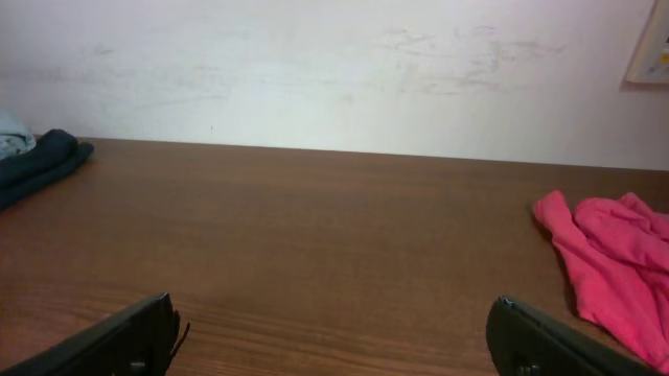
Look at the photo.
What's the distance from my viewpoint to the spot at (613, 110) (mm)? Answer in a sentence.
Relative to the camera, the spot at (613, 110) sits at a depth of 525 millimeters.
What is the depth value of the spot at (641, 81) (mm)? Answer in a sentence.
In this image, the depth of the spot at (641, 81) is roughly 495 millimeters.
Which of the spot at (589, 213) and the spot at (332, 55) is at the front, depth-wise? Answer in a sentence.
Of the spot at (589, 213) and the spot at (332, 55), the camera is closer to the spot at (589, 213).
